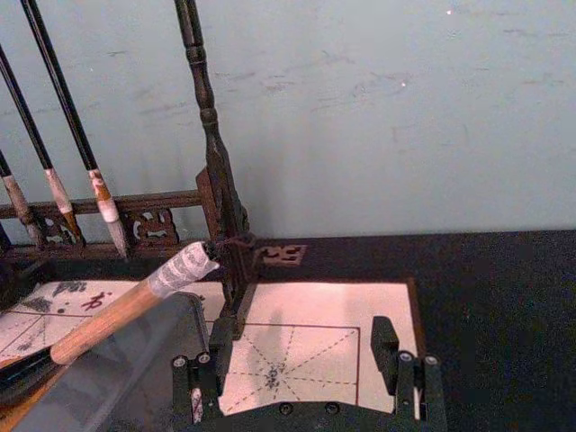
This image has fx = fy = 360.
Input: Where along the depth axis is the surface at (x=133, y=273), counting from the camera?
A. 0.383 m B. 0.250 m
Output: A. 0.383 m
Input: For this image, determine the depth of the surface at (x=253, y=15).
A. 0.111 m B. 0.065 m C. 0.187 m D. 0.317 m
Output: D. 0.317 m
Input: How much more depth does the surface at (x=214, y=215) have than the surface at (x=461, y=382)?
A. 0.233 m B. 0.060 m C. 0.118 m
Output: B. 0.060 m
Input: What depth would a depth sensor at the camera report for the surface at (x=320, y=69)?
A. 0.660 m B. 0.162 m C. 0.327 m
Output: C. 0.327 m
Input: Tell me how far into the scene the surface at (x=99, y=190) sits, measured from the camera.
A. 0.142 m B. 0.277 m
Output: B. 0.277 m
